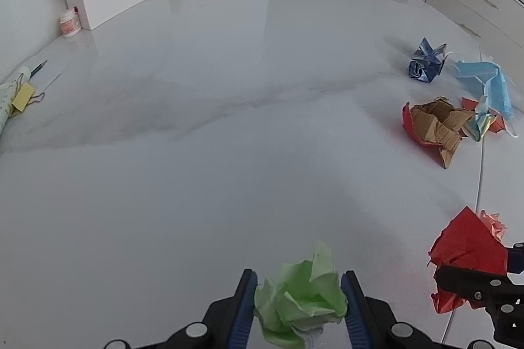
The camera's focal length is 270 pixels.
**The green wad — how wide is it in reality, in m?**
0.039 m

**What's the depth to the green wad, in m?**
0.103 m

